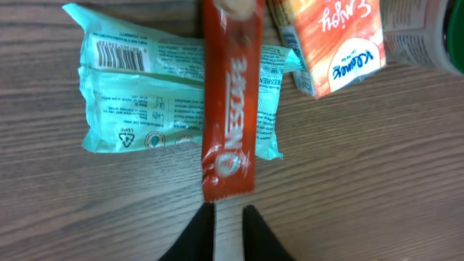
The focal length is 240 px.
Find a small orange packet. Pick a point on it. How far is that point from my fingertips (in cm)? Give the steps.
Where the fingertips would meet: pixel (229, 215), depth ~ 9.5 cm
Small orange packet: pixel (233, 17), depth ~ 10.8 cm
Ahead = object depth - fingertip depth = 10.8 - 9.5 = 1.3 cm
Right of the fingertips ~ 0.2 cm
Down from the fingertips ~ -8.7 cm
Straight-line distance = sqrt(ahead**2 + right**2 + down**2) = sqrt(1.3**2 + 0.2**2 + (-8.7)**2) = 8.8 cm
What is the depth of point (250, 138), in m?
0.122
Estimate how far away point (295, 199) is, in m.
0.219
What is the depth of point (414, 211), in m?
0.264
